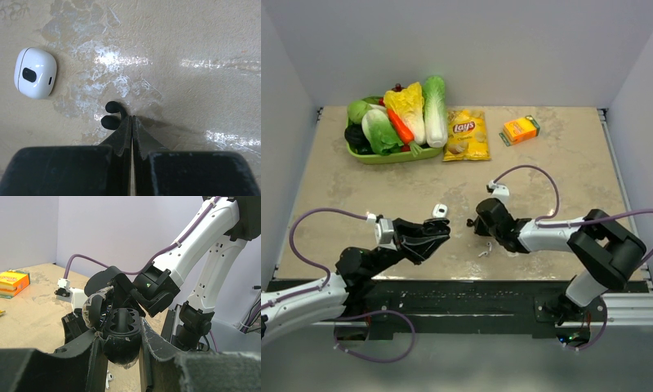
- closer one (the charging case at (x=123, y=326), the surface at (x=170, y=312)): The charging case at (x=123, y=326).
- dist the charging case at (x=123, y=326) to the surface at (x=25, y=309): 505 mm.
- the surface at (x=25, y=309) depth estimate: 489 mm.
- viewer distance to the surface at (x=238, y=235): 331 mm.
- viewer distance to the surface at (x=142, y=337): 97 mm.
